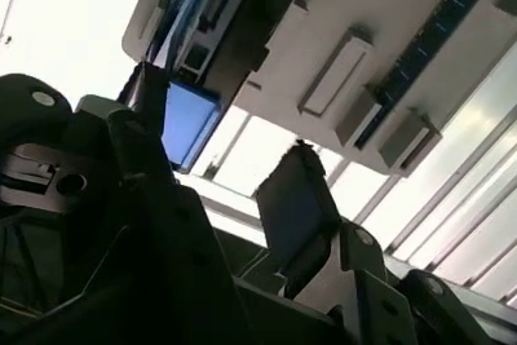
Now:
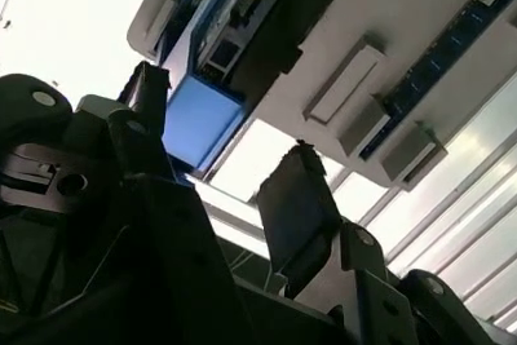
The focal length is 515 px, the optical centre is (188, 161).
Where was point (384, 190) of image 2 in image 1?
[384, 178]
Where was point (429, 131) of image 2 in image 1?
[424, 116]
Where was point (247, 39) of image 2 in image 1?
[216, 42]
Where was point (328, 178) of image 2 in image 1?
[328, 173]
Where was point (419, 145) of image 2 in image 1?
[413, 131]
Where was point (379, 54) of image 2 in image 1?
[366, 45]
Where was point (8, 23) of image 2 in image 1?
[9, 39]
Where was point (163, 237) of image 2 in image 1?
on the gripper
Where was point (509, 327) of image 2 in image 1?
out of view
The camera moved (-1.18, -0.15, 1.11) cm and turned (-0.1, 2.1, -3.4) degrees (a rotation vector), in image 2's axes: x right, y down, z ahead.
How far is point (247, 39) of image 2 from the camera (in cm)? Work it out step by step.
In image 1: (216, 42)
Lens distortion: small
Corrected for the turn = (216, 42) rotated by (0.1, -2.1, 3.4) degrees = (204, 43)
Parallax in x = 204 - 247 = -43 px
Pixels from centre = 204 - 188 = 16 px
Depth = (focal length · move right - pixels from centre · move ahead) / parallax = (515 · (-1.18) - 16 · 1.11) / (-43) = (-607.7 - 17.76) / (-43) = -625.46 / (-43) = 14.5 cm
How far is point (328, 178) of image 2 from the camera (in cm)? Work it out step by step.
In image 1: (328, 173)
Lens distortion: small
Corrected for the turn = (328, 173) rotated by (0.1, -2.1, 3.4) degrees = (307, 180)
Parallax in x = 307 - 328 = -21 px
Pixels from centre = 307 - 188 = 119 px
Depth = (focal length · move right - pixels from centre · move ahead) / parallax = (515 · (-1.18) - 119 · 1.11) / (-21) = (-607.7 - 132.09) / (-21) = -739.79 / (-21) = 35.2 cm
